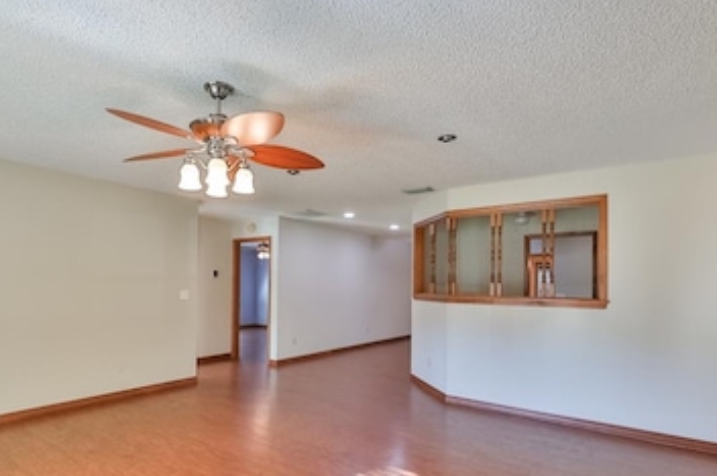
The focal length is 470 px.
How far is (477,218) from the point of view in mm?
5621

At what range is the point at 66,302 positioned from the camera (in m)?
4.22

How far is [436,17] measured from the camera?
2078 mm

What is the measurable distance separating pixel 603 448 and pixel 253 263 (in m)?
9.44

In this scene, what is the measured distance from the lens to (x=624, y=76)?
275 centimetres

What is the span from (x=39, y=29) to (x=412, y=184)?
375 cm

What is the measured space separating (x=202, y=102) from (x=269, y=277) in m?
4.72

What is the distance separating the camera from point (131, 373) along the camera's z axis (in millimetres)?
4812

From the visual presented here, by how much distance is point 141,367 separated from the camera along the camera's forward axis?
493 cm

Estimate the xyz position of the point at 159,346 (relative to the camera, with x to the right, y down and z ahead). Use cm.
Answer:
(-239, 131, 518)

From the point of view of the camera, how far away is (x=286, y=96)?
2750 mm

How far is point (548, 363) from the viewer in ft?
15.4

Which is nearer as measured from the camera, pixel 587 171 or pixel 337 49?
pixel 337 49

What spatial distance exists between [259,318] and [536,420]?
847 centimetres

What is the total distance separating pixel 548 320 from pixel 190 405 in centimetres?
367

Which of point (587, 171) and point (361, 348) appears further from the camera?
point (361, 348)

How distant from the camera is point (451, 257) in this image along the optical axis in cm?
559

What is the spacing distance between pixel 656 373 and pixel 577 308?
78 centimetres

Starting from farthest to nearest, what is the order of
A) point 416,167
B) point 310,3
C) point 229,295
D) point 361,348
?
point 361,348 > point 229,295 > point 416,167 > point 310,3

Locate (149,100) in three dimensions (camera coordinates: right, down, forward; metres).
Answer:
(-1.24, -0.79, 2.69)

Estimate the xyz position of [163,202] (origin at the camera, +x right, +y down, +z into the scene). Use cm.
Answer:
(-233, -40, 533)

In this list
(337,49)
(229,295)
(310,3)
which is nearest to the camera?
(310,3)
